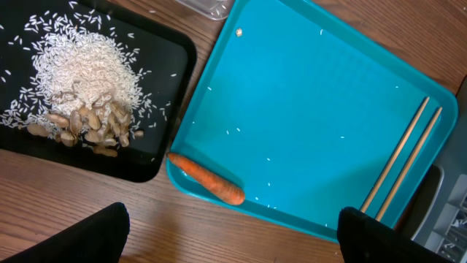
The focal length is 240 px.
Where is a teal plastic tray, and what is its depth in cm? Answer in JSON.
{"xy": [307, 99], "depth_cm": 34.3}
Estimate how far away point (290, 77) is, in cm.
33.1
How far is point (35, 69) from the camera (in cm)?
27.2
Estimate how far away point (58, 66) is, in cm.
27.5
